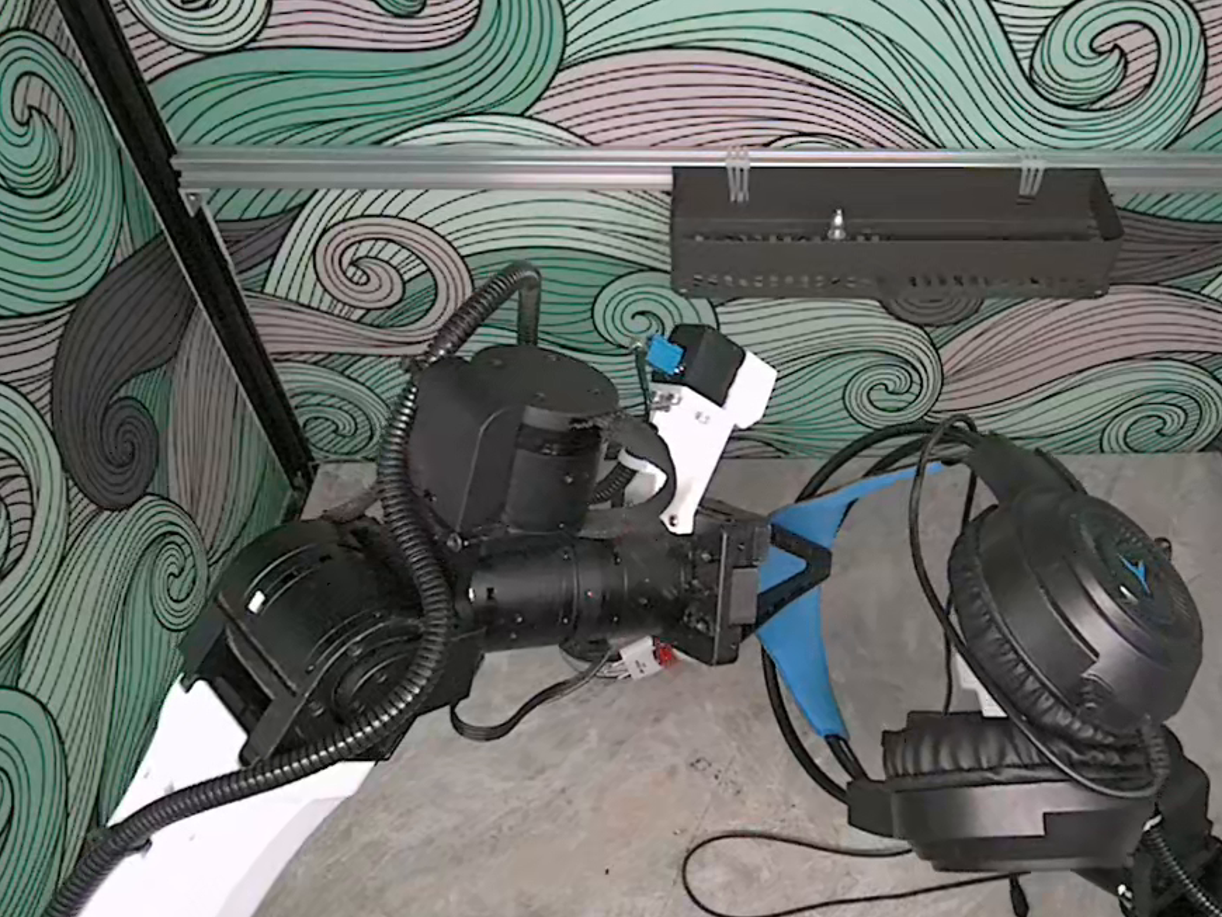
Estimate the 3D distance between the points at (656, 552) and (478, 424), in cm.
12.2
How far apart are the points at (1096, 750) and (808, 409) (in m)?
0.908
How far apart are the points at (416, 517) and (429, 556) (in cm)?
1.6
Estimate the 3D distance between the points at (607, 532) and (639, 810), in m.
0.582
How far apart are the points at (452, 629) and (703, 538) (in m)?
0.122
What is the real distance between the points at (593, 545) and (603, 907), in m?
0.561
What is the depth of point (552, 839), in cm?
93.8
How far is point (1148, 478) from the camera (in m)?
1.247
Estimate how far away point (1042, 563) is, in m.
0.355
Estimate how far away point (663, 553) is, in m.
0.454
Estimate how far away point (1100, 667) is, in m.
0.346
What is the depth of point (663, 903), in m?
0.895
